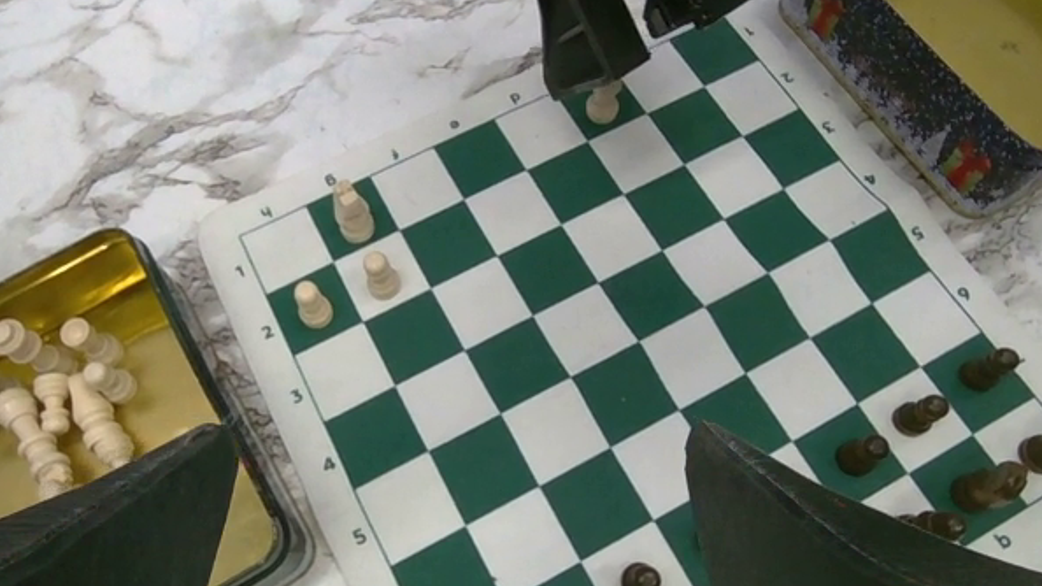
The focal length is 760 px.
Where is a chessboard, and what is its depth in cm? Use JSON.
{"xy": [541, 283], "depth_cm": 37.6}
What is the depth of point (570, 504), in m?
0.338
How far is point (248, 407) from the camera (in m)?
0.359
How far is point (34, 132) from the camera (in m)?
0.420
